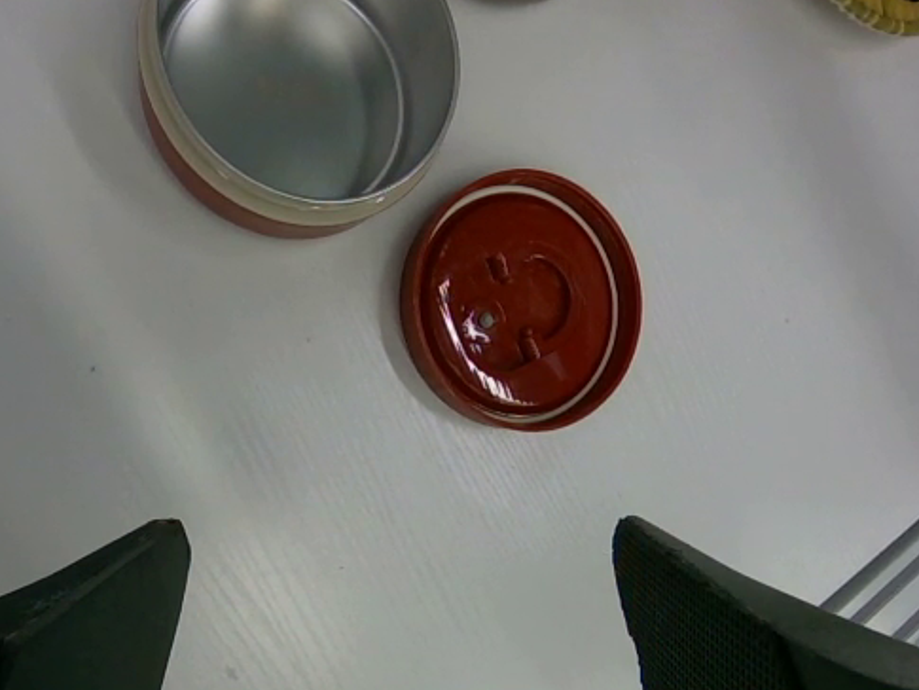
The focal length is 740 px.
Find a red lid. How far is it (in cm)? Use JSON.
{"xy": [520, 298], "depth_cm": 34.2}
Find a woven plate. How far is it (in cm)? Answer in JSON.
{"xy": [891, 19], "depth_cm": 39.8}
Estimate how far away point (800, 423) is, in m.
0.41
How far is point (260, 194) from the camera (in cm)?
25.9
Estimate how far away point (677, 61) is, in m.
0.37
